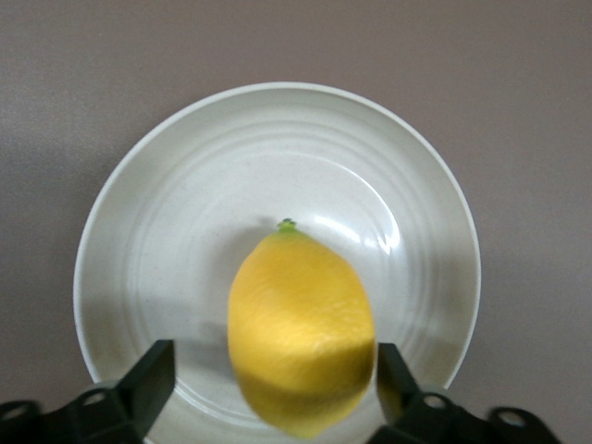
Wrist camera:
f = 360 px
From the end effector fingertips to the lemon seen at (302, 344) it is 43 millimetres.
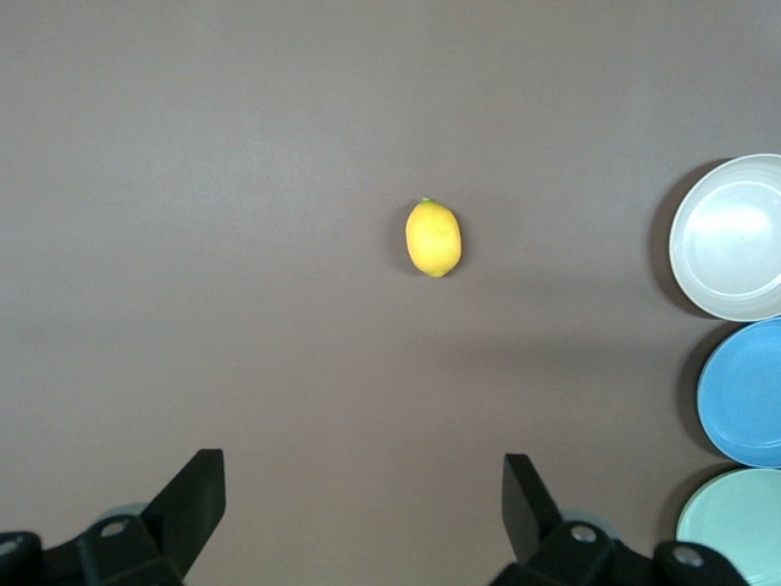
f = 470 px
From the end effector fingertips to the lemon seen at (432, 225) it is 394 millimetres.
